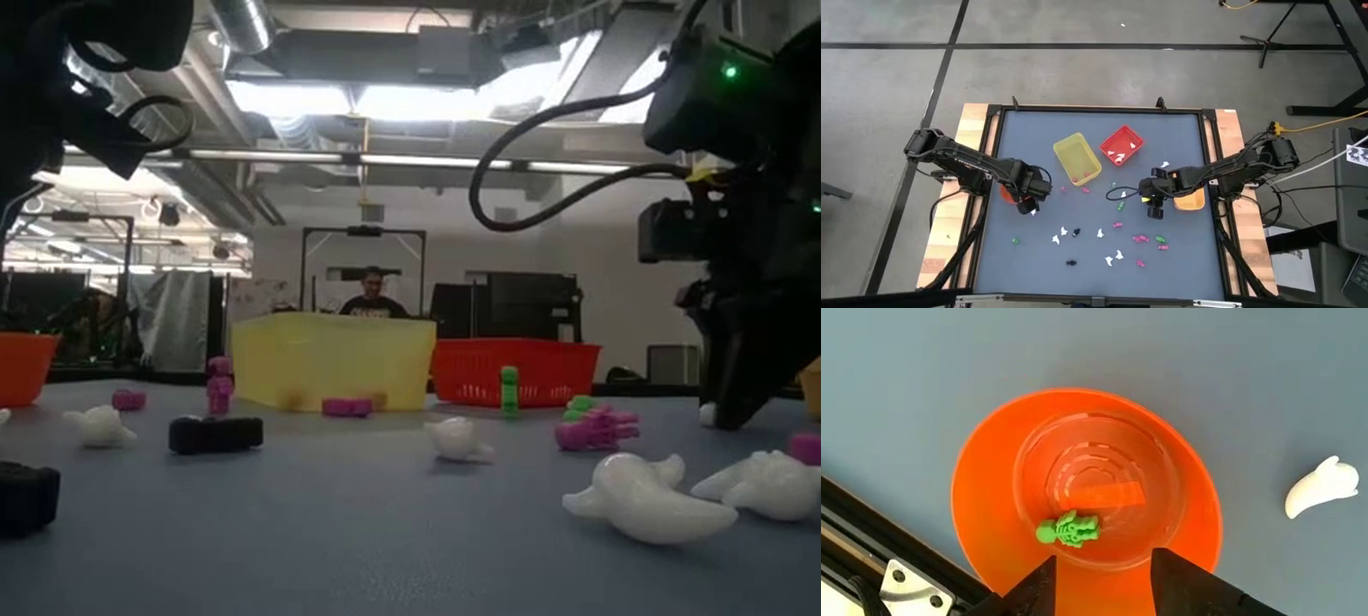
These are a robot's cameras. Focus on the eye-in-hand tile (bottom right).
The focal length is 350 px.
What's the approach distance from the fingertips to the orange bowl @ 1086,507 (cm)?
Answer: 8.2 cm.
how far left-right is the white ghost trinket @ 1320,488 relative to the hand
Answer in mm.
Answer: Right: 101 mm.
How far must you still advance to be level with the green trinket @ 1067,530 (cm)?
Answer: 7.4 cm.
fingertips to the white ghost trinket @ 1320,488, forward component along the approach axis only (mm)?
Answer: 46 mm.
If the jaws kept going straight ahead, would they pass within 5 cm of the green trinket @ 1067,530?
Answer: Yep.
